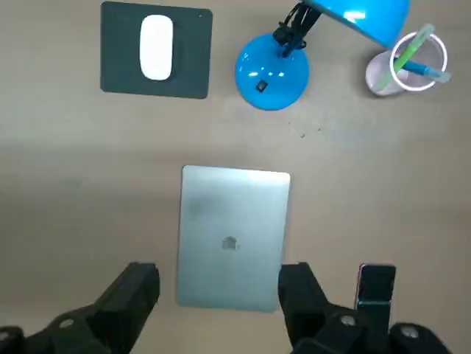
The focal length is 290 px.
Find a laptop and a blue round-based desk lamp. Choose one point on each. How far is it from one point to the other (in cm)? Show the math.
Laptop: pixel (232, 209), depth ≈ 57.6 cm
Blue round-based desk lamp: pixel (272, 66), depth ≈ 52.8 cm
Difference in the image plane ≈ 28.2 cm
Depth difference = 57.6 - 52.8 = 4.8 cm
Total distance = √(difference in the image plane² + depth difference²) = √(28.2² + 4.8²) = 28.6 cm
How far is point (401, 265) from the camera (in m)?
0.594
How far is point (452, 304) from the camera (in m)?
0.605
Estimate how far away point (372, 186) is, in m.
0.569
